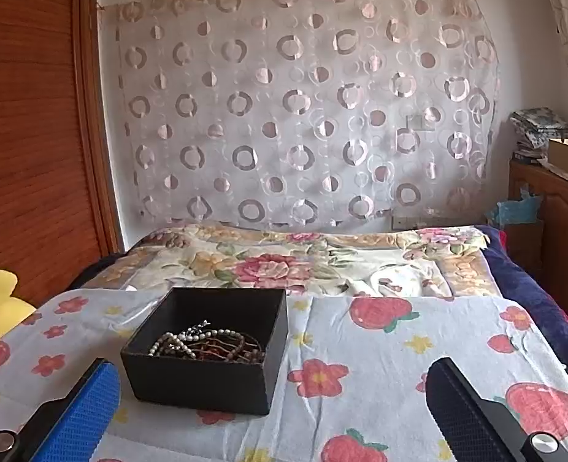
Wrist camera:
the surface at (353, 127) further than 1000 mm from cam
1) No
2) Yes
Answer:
2
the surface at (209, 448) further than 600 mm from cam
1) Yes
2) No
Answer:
2
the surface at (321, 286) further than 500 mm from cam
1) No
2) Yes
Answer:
2
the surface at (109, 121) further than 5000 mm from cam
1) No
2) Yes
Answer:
1
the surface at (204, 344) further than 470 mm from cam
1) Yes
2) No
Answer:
2
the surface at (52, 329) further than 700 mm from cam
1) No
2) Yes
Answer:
1
